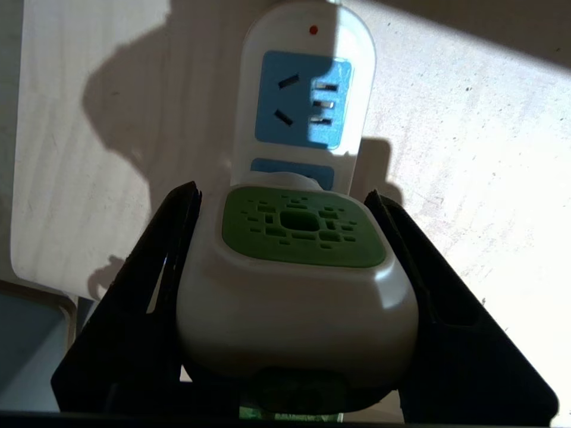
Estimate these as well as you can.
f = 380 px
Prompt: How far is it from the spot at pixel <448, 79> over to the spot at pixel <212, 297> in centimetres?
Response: 15

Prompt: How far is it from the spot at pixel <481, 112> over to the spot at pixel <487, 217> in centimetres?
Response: 5

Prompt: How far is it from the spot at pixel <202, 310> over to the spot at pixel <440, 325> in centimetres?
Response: 5

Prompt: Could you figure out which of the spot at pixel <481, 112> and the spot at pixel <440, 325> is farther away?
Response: spot at pixel <481, 112>

